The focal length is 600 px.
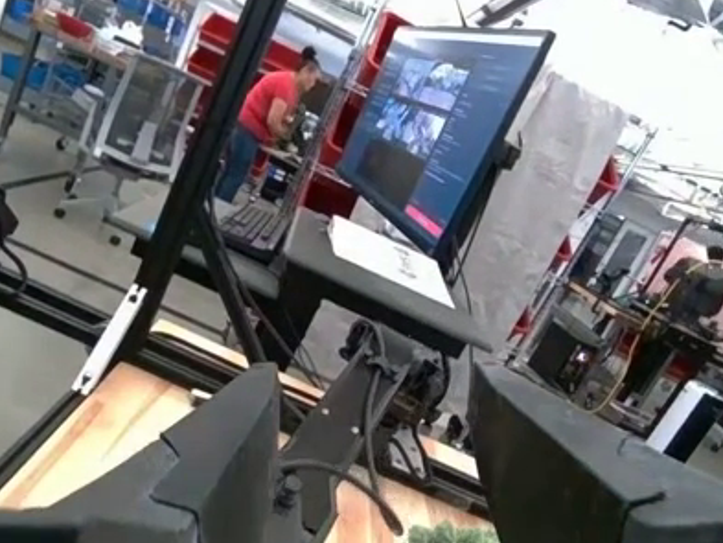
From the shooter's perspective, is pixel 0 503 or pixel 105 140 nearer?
pixel 0 503

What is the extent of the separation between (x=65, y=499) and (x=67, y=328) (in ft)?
2.612

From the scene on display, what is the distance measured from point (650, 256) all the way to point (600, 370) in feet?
3.657

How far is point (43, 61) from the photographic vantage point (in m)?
4.275

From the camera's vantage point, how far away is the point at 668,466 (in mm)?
70

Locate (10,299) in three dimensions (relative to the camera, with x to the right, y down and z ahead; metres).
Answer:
(-0.469, 0.037, 0.756)

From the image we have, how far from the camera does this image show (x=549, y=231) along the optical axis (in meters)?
2.456

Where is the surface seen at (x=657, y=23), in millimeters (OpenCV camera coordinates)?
(2015, -1699, 4301)

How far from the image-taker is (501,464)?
9.1 cm

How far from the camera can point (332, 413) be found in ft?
1.343

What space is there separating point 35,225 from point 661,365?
14.713 ft

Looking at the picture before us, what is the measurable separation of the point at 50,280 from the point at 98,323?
2193 mm

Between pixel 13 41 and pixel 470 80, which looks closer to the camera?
pixel 470 80

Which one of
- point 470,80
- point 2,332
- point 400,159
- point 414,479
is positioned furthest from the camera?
point 2,332

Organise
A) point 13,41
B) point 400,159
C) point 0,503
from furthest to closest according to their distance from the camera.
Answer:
point 13,41, point 400,159, point 0,503

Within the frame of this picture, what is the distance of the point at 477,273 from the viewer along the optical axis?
8.164 ft

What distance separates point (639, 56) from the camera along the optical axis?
4.416 meters

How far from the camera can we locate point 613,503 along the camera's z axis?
64mm

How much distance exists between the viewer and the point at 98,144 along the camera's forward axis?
11.104 ft

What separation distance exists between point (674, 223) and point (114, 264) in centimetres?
467.0

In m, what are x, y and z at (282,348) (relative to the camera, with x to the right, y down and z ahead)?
(-0.158, 0.152, 1.165)

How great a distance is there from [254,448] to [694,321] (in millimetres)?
4968

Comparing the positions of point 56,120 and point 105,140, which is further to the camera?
point 56,120
